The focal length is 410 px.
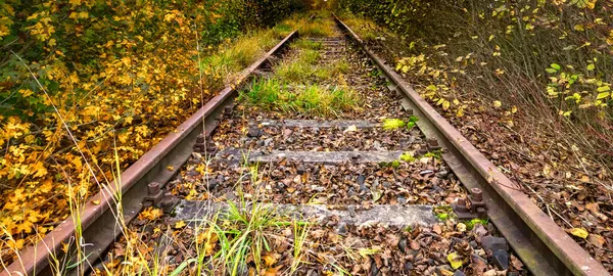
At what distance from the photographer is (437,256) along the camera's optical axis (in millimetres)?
2115

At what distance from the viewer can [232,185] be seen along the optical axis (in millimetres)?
2998

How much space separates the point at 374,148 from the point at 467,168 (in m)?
0.91

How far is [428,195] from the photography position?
2.77m

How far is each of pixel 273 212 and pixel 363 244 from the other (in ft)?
1.83

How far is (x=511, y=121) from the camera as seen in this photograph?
12.9 ft

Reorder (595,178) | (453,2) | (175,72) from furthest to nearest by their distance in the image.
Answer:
(453,2), (175,72), (595,178)

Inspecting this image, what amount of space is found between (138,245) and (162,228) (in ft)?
0.66

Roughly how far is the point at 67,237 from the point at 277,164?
1660 mm

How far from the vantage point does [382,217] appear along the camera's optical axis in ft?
8.11

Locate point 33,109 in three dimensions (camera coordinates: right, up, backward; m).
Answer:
(-1.95, 0.20, -2.93)

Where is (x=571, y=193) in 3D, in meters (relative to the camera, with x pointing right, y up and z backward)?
(1.71, -0.36, -2.65)

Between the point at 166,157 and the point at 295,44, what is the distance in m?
8.13

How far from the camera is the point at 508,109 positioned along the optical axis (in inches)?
172

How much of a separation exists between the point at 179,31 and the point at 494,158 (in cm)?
361

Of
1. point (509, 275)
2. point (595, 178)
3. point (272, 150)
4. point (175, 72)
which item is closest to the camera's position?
point (509, 275)

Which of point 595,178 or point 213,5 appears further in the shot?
point 213,5

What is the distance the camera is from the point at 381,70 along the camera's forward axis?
6859mm

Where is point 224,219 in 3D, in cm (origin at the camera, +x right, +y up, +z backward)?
(-48, -47, -238)

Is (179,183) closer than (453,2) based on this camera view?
Yes

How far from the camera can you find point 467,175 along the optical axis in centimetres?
290

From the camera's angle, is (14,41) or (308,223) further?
(14,41)

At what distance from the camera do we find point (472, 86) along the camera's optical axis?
17.1ft
